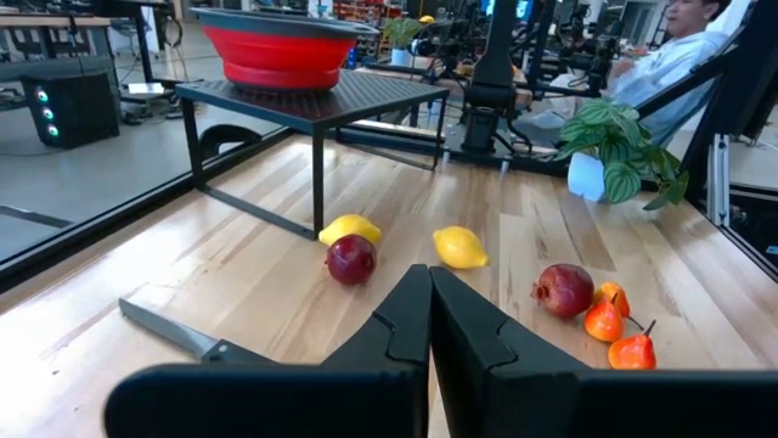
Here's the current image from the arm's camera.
Query: If the camera panned right, would the fruit at (563, 292)'s distance from the centre of the view grow?
Result: no
Query: If the image were rotated a full 360 degrees, which side would the fruit at (563, 292) be on, left or right?
Result: right
